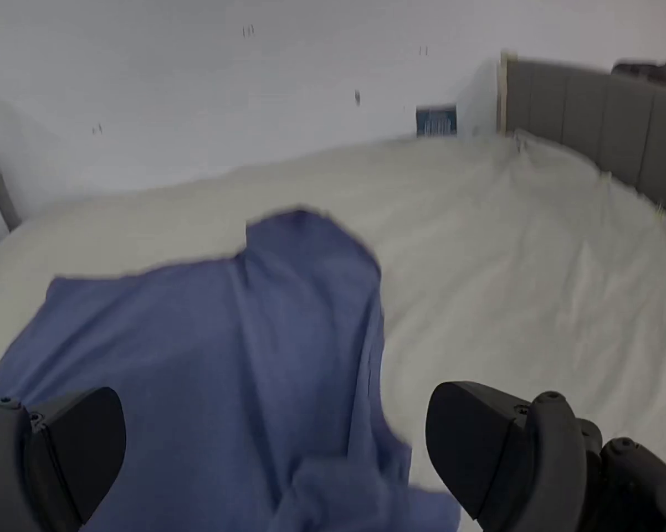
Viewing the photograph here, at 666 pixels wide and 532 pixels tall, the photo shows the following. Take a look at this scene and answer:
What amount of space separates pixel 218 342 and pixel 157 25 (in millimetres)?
1061

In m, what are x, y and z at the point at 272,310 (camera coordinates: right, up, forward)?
(-0.080, -0.061, 0.415)

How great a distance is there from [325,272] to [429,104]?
0.941 m

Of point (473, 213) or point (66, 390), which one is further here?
point (473, 213)

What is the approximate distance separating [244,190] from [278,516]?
0.766 m

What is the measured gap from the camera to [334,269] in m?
0.470

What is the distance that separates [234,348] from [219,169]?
882mm

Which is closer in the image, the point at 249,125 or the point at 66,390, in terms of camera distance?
the point at 66,390

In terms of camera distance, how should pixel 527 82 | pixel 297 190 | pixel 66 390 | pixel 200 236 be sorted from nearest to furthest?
pixel 66 390 < pixel 200 236 < pixel 297 190 < pixel 527 82

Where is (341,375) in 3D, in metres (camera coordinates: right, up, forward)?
(0.011, -0.120, 0.336)

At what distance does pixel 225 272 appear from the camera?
49.1 cm

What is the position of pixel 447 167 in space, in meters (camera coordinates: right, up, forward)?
(0.317, 0.258, 0.799)

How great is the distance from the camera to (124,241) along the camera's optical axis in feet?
2.059

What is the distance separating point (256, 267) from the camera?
480 millimetres

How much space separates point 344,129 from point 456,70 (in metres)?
0.513

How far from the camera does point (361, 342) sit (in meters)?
0.362

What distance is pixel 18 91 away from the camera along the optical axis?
26.72 inches

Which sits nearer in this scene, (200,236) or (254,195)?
(200,236)

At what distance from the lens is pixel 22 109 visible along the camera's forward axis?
0.728m

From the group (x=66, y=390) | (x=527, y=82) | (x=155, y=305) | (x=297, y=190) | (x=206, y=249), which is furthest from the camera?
(x=527, y=82)

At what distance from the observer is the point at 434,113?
3.570 feet

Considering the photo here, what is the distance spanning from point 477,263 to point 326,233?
26.1 cm

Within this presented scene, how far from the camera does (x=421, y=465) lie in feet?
0.843
